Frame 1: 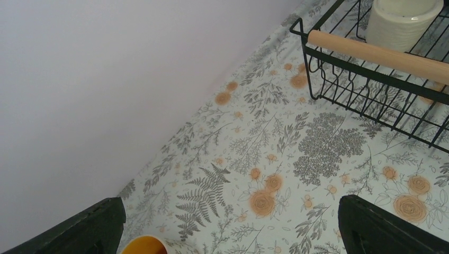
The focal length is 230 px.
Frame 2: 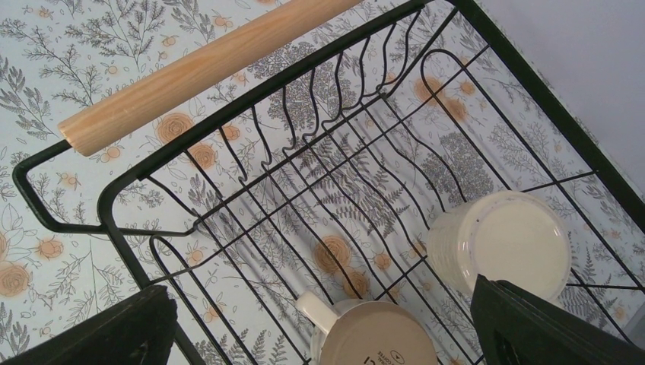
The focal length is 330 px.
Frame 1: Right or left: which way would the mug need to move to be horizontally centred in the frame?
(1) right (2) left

(1)

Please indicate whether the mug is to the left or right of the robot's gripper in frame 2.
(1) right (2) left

(1)

